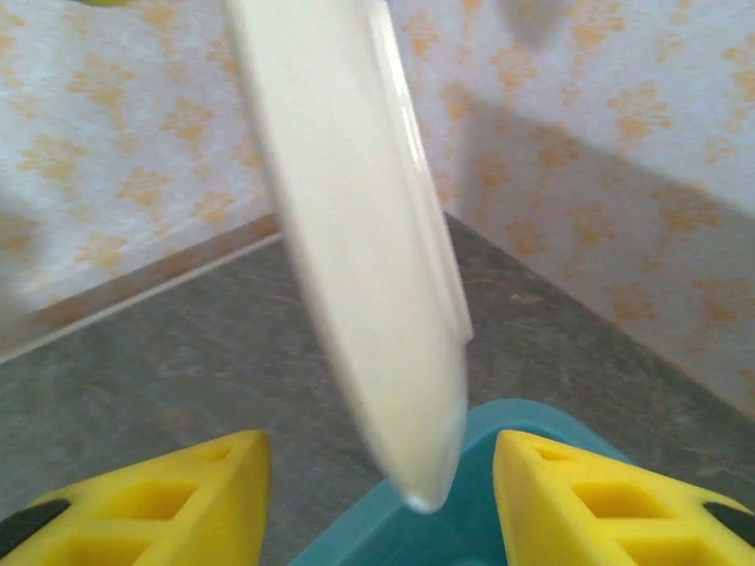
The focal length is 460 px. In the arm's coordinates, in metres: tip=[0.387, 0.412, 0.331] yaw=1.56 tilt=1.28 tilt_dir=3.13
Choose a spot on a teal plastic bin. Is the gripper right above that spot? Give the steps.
Teal plastic bin: at (379, 533)
Spot straight below the gripper: (384, 452)
Offset right in the image ≈ -0.001 m
Offset up in the image ≈ 0.029 m (measured parallel to the ground, though from here the point appears below the landing spot)
Image right, in the arm's axes = (cos(yaw), sin(yaw)) = (cos(1.56), sin(1.56)) = (0.011, 1.000)
Image up, in the arm's axes = (-sin(yaw), cos(yaw)) = (-1.000, 0.011)
Move = offset right × image right + offset up × image up = -0.001 × (0.011, 1.000) + 0.029 × (-1.000, 0.011) = (-0.029, -0.001) m
Target = tip + move = (0.387, 0.412) + (-0.029, -0.001) = (0.358, 0.411) m
Distance to move = √((-0.029)² + (-0.001)²) = 0.029 m
Lined up (within 0.02 m)? 0.029 ≥ 0.02, so no
